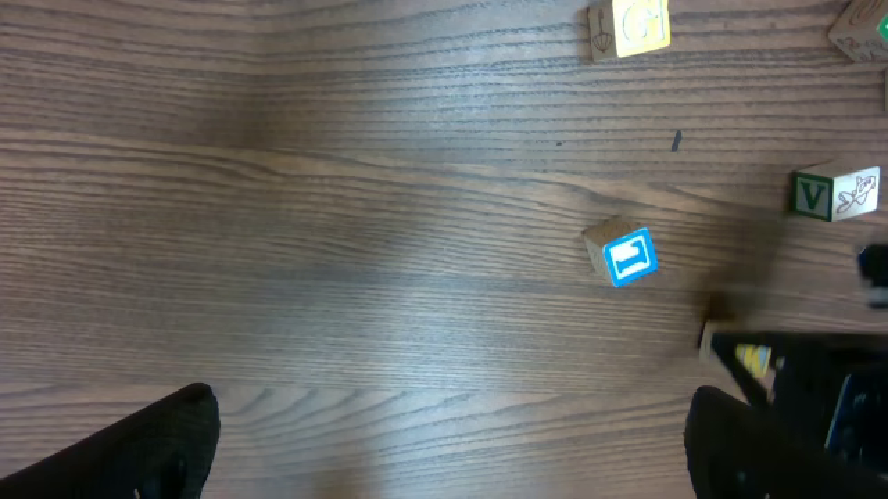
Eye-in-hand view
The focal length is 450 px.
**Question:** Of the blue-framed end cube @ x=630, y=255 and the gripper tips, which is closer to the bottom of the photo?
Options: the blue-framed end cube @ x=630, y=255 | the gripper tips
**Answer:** the gripper tips

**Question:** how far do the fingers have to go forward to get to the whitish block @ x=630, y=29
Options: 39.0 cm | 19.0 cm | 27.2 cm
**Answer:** 19.0 cm

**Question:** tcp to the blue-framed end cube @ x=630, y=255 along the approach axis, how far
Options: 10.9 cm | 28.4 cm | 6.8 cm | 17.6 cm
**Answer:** 17.6 cm

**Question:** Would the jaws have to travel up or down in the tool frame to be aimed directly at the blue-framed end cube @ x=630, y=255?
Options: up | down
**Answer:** down

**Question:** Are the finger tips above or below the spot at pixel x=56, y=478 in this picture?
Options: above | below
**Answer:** above

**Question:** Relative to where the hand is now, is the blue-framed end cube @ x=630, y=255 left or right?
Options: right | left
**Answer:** right

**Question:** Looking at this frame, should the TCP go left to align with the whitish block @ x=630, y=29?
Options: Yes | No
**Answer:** No

